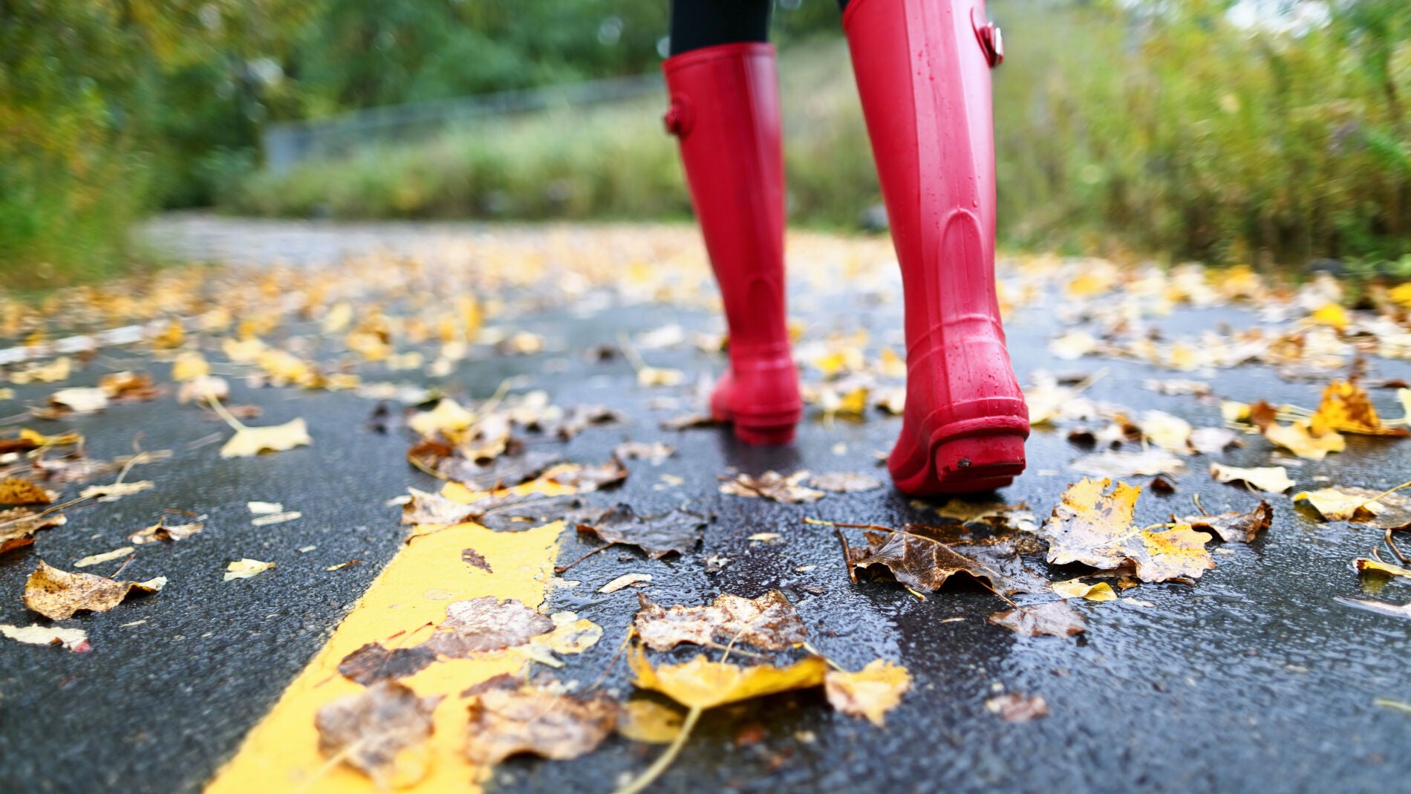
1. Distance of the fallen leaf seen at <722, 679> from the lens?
It's 50.5 centimetres away.
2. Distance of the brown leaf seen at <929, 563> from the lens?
It's 63.6 centimetres away.
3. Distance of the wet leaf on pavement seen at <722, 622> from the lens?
It's 57.5 centimetres away.
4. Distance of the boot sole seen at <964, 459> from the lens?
It's 66.6 centimetres away.
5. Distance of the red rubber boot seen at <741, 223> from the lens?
It's 87.0 centimetres away.
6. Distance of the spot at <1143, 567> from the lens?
It's 62.1 centimetres away.
